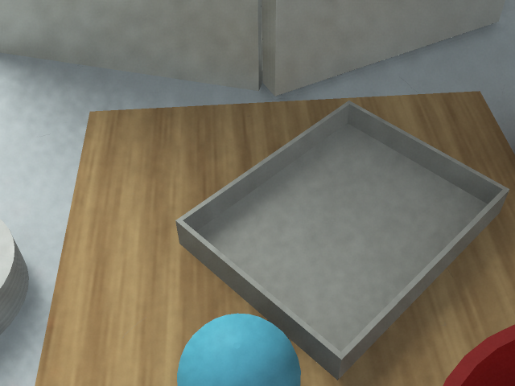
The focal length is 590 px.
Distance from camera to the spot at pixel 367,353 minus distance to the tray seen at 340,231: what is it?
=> I'd say -36 mm.
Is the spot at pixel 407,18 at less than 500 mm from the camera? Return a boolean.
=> True
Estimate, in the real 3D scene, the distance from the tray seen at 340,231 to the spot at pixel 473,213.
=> 60 mm or so.
